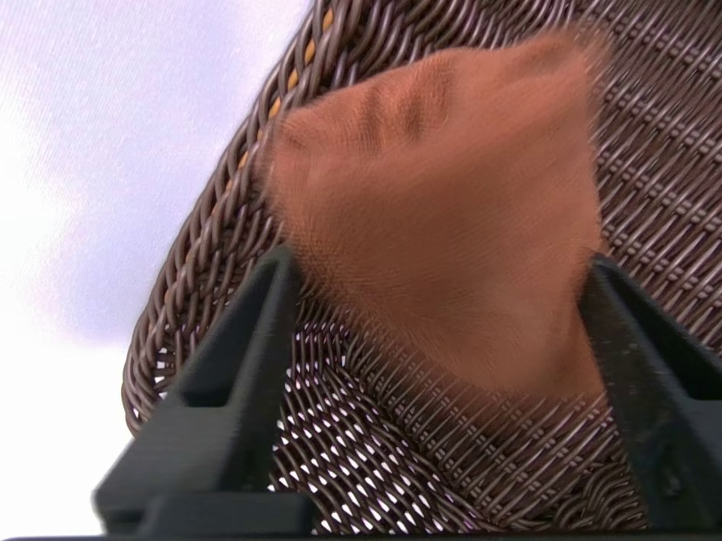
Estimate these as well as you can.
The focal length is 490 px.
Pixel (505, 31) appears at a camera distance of 0.211 metres.
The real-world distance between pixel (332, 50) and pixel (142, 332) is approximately 0.131 metres.
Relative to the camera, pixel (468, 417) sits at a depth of 0.222 metres.
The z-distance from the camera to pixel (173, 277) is 0.189 metres.
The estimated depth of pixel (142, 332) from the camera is 0.200 metres.
